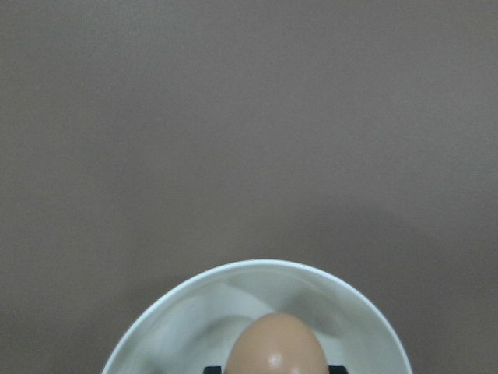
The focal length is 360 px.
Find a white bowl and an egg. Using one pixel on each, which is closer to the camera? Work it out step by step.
White bowl: pixel (187, 333), depth ≈ 17.1 cm
Egg: pixel (277, 344), depth ≈ 14.1 cm
Compare the depths: 14.1 < 17.1
Closer to the camera: egg
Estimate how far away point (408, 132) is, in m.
0.20
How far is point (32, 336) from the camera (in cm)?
16.5
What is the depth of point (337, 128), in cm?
19.2
